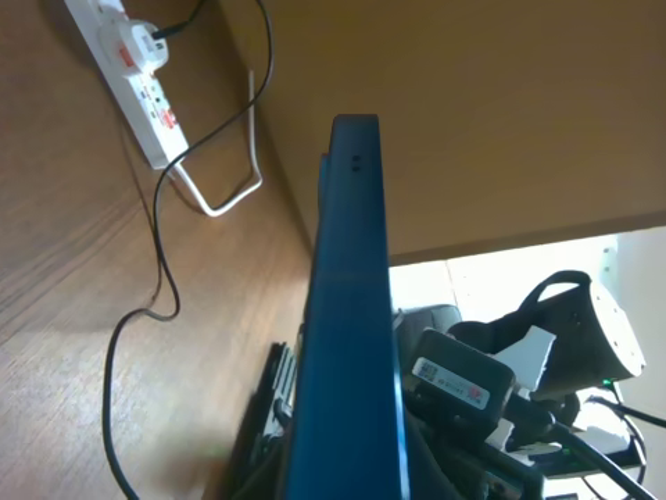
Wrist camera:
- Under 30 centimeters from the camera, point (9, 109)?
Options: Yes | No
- No
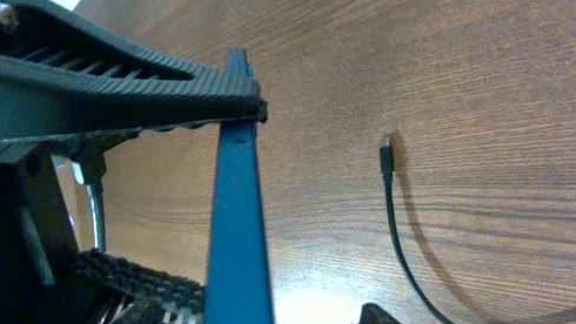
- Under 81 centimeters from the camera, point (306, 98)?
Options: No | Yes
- Yes
